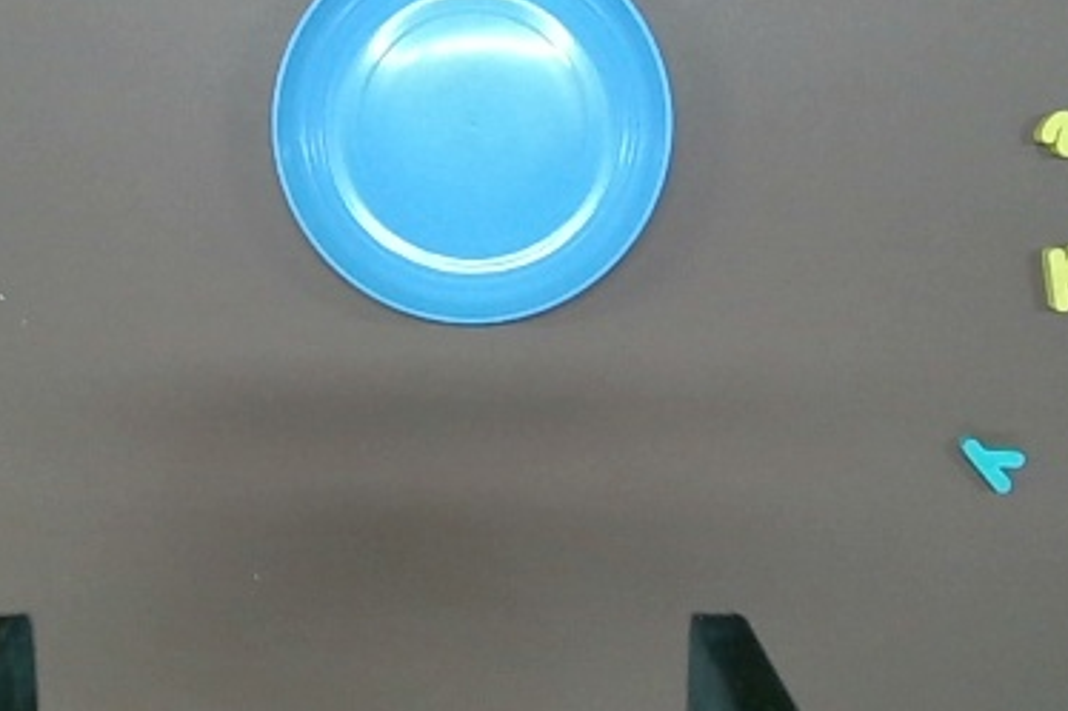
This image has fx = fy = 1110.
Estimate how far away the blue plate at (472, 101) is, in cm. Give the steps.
True size ≈ 19.8 cm
Edges: (272, 122), (672, 122)
Size in the image = 672 − 272 = 400 px
Depth = focal length × true size ÷ size in the image = 1110 × 19.8 ÷ 400 = 54.9 cm
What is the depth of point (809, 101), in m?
0.57
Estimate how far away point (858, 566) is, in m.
0.58
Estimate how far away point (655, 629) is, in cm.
58.9
